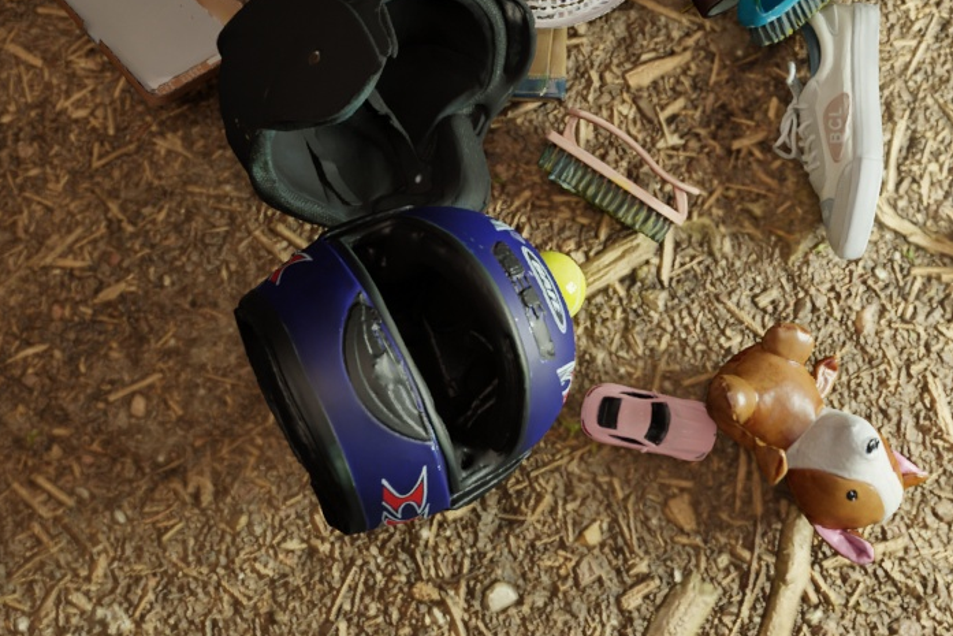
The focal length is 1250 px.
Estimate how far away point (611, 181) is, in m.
1.113
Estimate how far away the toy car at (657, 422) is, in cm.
110.8
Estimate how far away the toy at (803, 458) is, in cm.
107.2
